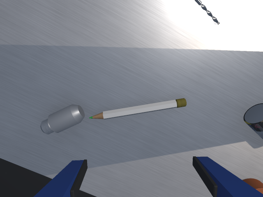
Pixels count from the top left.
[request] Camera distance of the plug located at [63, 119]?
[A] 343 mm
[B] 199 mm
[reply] [B] 199 mm
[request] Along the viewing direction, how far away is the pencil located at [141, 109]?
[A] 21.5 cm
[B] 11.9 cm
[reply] [A] 21.5 cm
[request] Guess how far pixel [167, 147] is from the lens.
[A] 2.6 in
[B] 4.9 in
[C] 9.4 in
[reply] [C] 9.4 in
